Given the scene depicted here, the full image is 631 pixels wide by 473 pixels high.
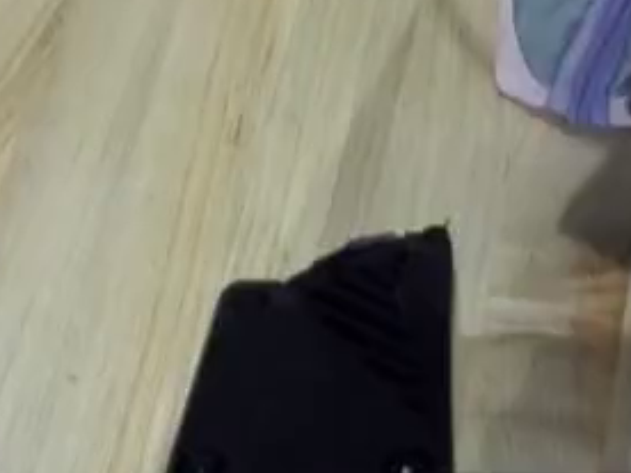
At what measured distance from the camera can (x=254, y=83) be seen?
1.021ft

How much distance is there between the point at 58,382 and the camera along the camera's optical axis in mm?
306

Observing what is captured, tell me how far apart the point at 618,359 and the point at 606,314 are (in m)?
0.015

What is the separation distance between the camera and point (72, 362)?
12.07 inches

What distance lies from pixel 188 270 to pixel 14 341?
65 mm

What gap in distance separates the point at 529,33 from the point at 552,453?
0.133 metres

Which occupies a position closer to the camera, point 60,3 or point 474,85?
point 474,85

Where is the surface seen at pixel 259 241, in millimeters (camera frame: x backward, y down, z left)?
(-298, 1, 19)

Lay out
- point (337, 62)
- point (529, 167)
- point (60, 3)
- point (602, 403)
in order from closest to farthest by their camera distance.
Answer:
point (602, 403)
point (529, 167)
point (337, 62)
point (60, 3)

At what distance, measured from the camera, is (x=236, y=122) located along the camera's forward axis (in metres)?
0.310

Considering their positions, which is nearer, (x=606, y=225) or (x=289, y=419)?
(x=289, y=419)

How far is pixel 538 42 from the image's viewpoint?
24.4cm

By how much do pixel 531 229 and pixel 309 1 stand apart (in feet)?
0.394

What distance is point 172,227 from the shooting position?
30.8 centimetres

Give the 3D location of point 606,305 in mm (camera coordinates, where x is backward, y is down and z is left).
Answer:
(-264, 23, -95)

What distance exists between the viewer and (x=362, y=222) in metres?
0.290

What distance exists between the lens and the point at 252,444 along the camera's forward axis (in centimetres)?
12.4

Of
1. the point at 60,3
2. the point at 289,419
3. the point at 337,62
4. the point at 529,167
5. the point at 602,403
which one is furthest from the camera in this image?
the point at 60,3

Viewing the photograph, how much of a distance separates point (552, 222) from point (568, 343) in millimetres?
41

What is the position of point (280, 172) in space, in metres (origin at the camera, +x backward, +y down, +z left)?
(-0.302, -0.023, 0.012)

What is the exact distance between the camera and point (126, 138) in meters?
0.319

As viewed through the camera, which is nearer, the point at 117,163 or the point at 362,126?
the point at 362,126

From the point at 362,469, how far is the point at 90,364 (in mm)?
206
